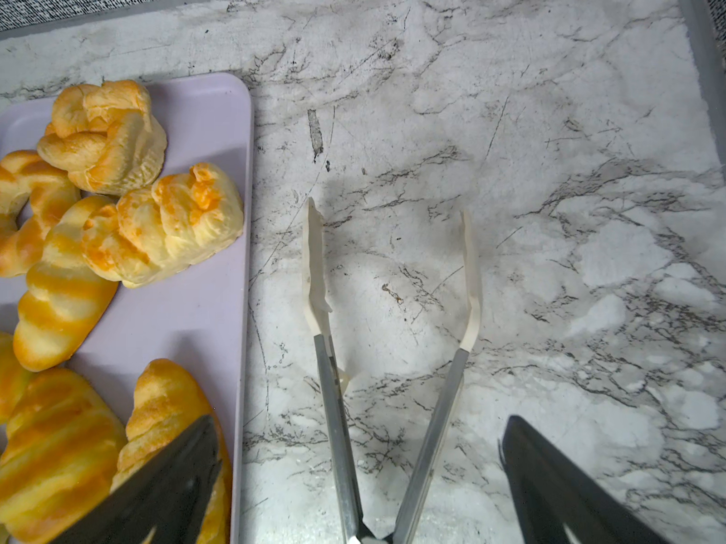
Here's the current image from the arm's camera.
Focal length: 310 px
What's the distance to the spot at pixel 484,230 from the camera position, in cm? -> The depth is 22.3 cm.
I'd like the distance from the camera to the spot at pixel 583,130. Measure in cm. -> Roughly 22.3 cm.
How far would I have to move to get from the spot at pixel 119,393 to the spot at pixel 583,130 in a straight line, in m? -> roughly 0.403 m
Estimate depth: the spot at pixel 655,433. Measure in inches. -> It's roughly 7.6 in from the lens.
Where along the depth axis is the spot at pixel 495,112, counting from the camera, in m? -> 0.234 m or so.
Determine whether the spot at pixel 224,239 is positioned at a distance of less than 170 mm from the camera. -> No
